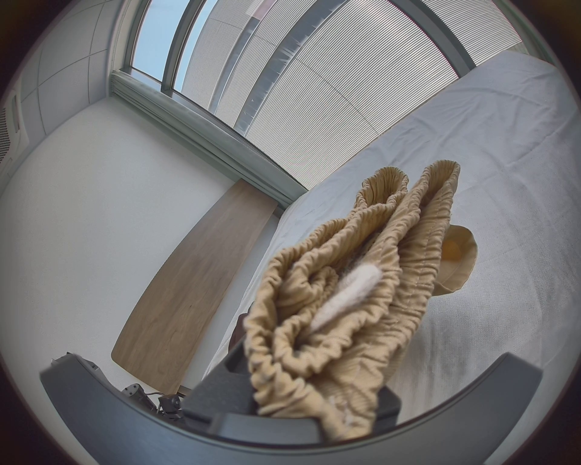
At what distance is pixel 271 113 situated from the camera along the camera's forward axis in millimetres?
894

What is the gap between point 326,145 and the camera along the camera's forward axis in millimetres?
940

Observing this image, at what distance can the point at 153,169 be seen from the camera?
35.60 inches

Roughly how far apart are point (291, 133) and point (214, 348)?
1398 mm

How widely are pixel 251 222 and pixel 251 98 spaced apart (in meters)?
0.891

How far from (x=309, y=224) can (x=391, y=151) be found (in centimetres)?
47.1

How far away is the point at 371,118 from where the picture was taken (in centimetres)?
72.6

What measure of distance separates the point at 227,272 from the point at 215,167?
2.945 feet

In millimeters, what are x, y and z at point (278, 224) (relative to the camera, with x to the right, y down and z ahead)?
(-91, -61, 1223)

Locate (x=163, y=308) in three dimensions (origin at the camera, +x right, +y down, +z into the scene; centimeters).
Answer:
(-66.6, 40.2, 63.2)

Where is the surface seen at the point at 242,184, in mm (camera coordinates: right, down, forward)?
(-394, -394, 1234)

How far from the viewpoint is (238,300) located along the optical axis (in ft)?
2.860

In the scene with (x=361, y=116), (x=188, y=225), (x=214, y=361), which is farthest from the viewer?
(x=188, y=225)

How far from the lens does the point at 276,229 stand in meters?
1.241

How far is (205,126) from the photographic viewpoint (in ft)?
3.044

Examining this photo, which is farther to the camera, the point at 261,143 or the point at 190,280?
the point at 261,143

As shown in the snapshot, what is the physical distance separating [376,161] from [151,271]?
1.264 meters

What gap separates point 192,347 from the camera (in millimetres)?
621

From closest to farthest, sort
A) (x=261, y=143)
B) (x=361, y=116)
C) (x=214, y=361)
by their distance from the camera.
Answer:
(x=214, y=361), (x=361, y=116), (x=261, y=143)

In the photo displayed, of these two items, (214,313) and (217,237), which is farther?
(217,237)

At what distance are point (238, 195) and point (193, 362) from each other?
113.7 cm

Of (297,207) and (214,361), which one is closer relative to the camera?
(214,361)

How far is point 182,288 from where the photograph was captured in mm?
731
